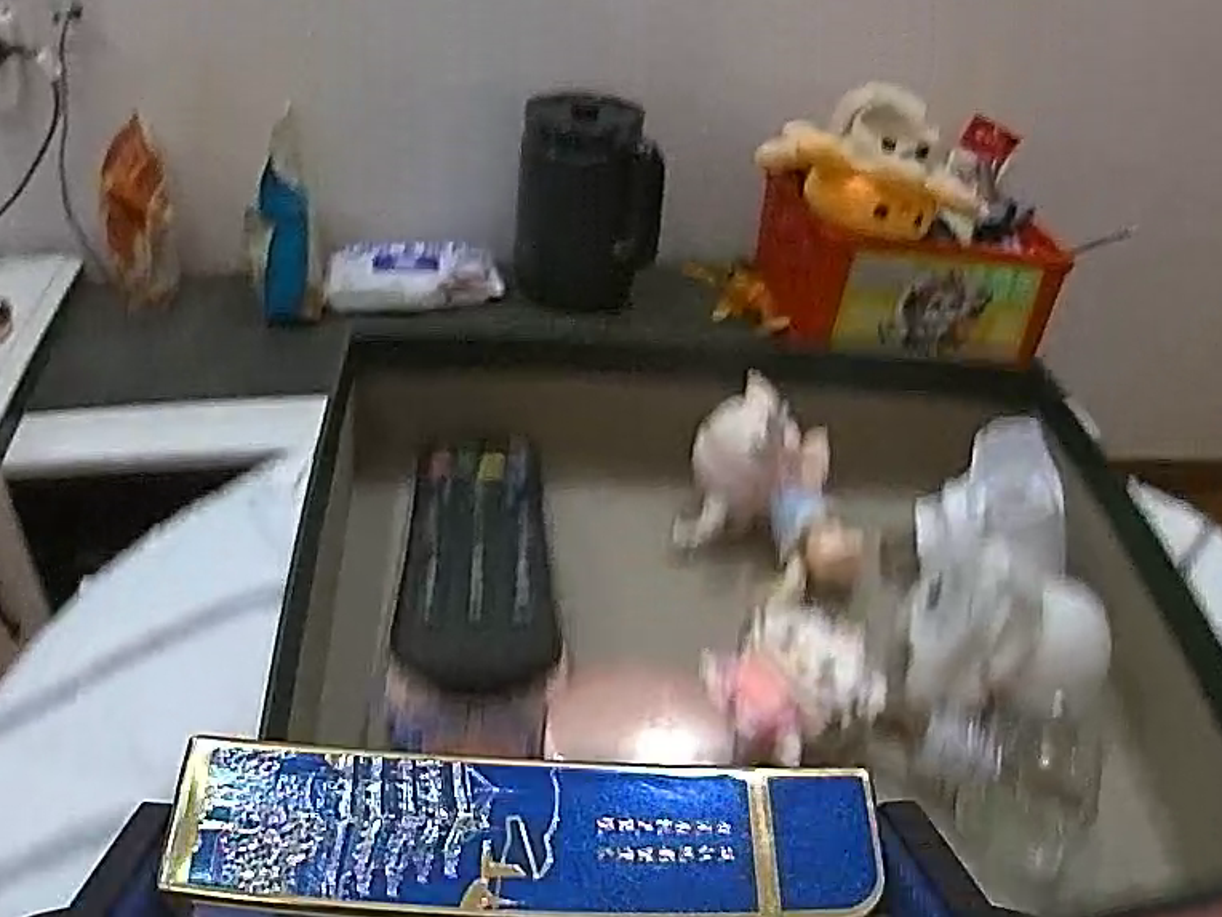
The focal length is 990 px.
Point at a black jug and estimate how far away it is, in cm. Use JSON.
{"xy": [592, 181], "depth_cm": 97.5}
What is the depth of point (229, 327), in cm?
104.1
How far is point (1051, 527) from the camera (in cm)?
29.6
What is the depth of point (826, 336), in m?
1.04
